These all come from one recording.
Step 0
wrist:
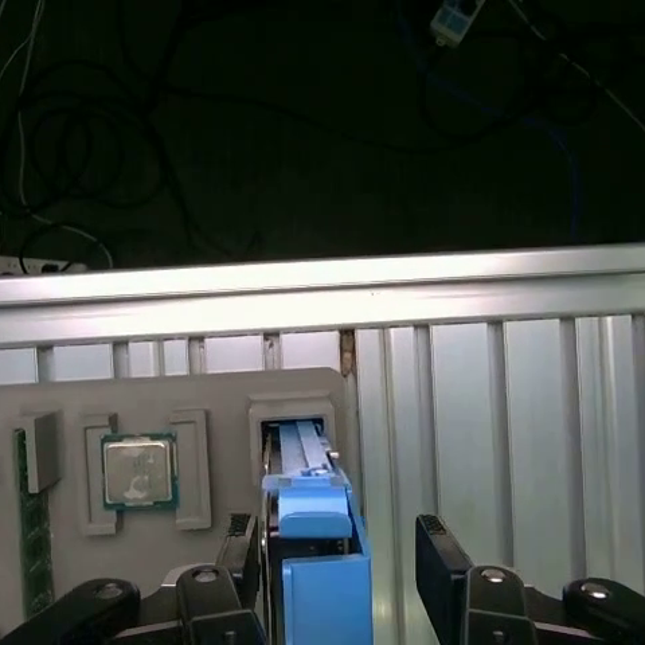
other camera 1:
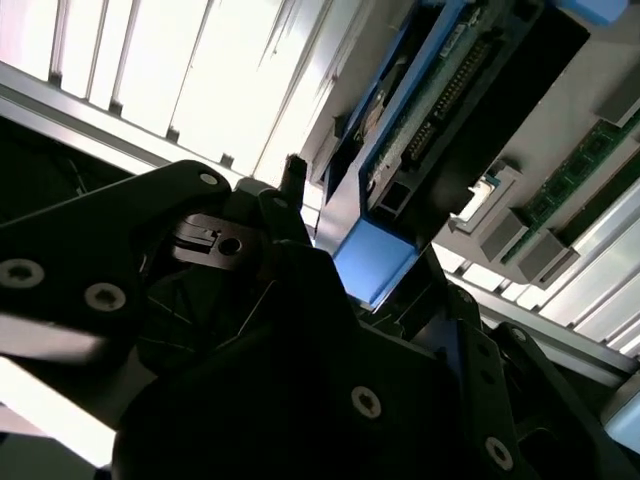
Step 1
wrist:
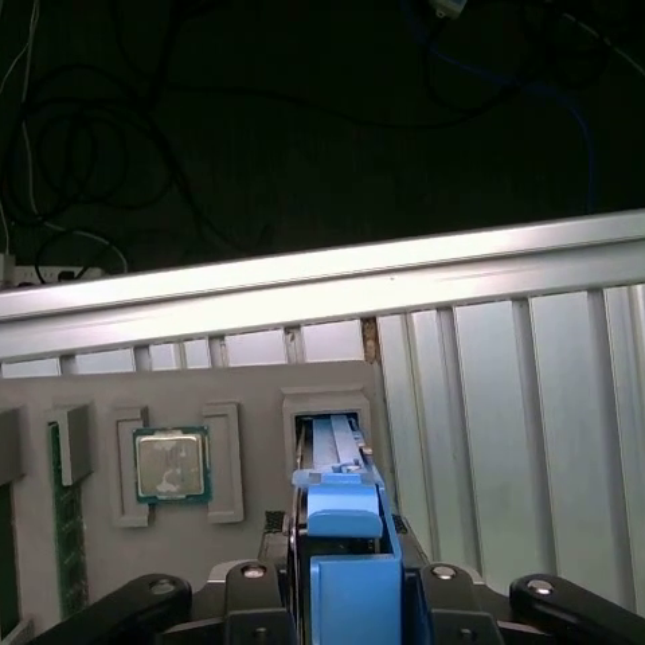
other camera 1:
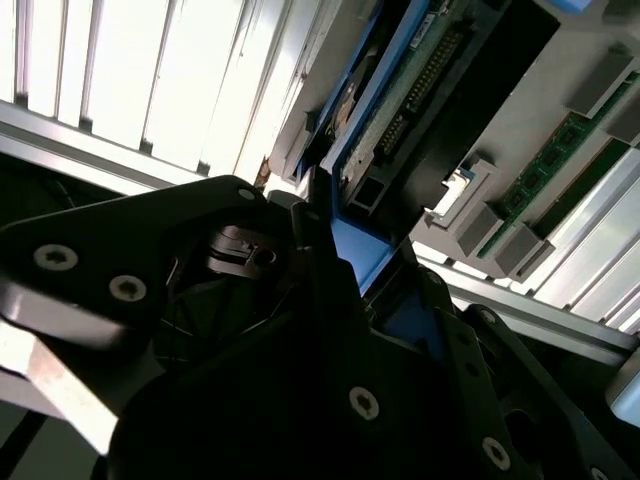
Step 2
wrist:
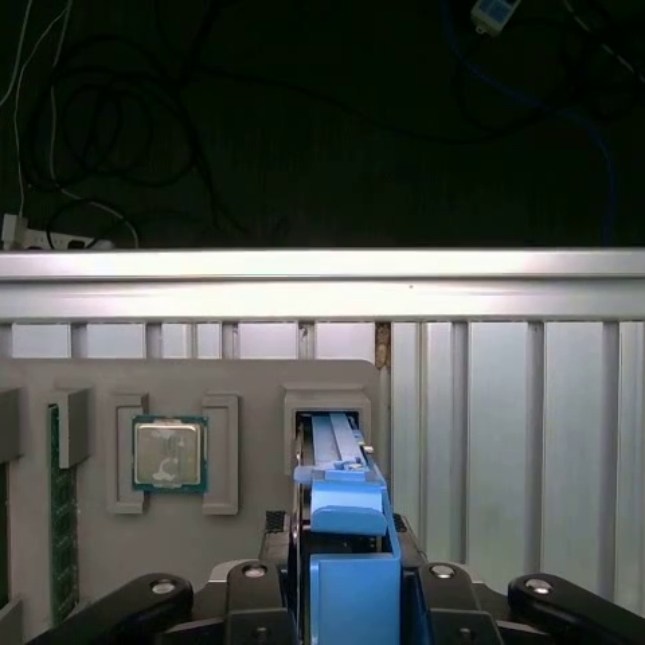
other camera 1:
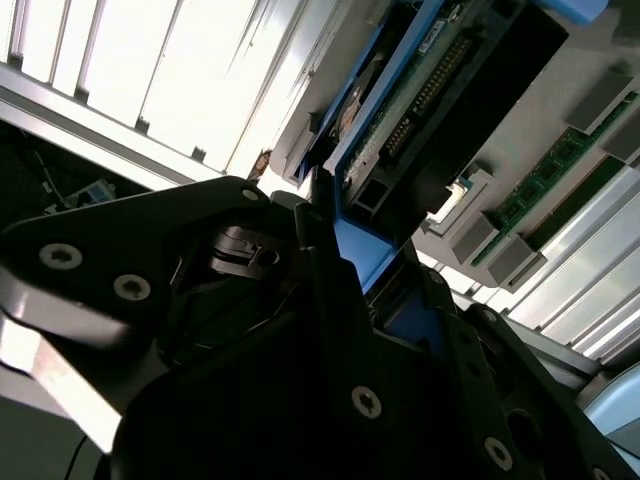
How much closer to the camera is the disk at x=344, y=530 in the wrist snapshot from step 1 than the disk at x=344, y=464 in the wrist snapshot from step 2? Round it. 4 cm
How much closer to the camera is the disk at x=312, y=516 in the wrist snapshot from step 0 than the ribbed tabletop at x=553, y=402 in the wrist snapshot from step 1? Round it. 15 cm
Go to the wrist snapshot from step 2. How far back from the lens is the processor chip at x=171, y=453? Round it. 26 cm
